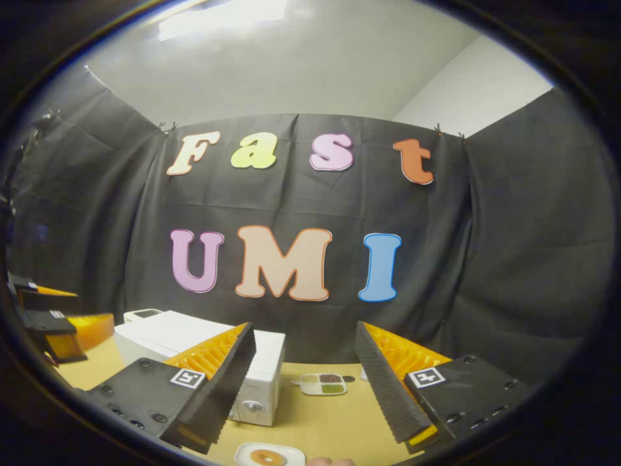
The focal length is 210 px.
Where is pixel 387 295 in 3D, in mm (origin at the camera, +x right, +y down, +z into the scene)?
(311, 285, 767)

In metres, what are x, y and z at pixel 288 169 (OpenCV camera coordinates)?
(-0.095, -0.308, 0.853)

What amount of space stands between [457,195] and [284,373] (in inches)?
45.32

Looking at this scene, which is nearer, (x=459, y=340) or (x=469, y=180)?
(x=459, y=340)

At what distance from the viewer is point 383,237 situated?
2.630 ft

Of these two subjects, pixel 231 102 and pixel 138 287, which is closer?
pixel 138 287

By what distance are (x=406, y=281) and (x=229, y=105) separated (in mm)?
2493

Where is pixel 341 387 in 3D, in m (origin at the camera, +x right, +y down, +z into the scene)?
(0.110, 0.601, 0.522)

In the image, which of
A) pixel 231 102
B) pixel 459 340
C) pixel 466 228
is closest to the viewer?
pixel 459 340

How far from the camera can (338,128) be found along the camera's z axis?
89.7 centimetres

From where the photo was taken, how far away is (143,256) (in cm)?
76.4

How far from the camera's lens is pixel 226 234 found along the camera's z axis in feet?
2.65

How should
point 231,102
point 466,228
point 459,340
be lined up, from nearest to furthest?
1. point 459,340
2. point 466,228
3. point 231,102

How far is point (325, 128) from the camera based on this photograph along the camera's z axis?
897 mm

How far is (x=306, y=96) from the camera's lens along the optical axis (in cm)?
184.4

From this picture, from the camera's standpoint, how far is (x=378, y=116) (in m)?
2.17

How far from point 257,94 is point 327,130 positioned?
5.038ft

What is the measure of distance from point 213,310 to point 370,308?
0.65 m

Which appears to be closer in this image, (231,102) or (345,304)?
(345,304)

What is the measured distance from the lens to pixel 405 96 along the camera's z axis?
5.658 ft

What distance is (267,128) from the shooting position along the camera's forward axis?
2.945 ft

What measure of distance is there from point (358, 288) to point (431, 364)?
0.73 m

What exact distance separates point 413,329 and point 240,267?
2.640ft
